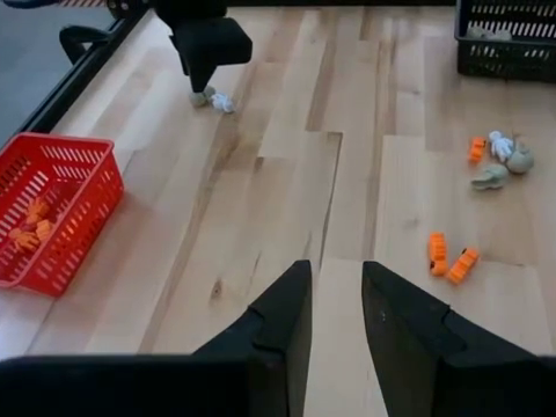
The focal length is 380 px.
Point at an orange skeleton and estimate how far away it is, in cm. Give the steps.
Location: (437, 243)
Opposite edges: (436, 233), (439, 275)
Span in pixels = √((439 − 436)² + (275 − 233)²) = 42 px
Physical span ≈ 3.6 cm
Distance from the camera = focal length × physical span / span in pixels = 380 × 3.6 / 42 = 32.6 cm
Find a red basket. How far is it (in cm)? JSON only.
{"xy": [59, 168], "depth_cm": 39.2}
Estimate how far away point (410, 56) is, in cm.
48.2
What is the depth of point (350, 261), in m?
0.321
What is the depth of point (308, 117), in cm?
43.2
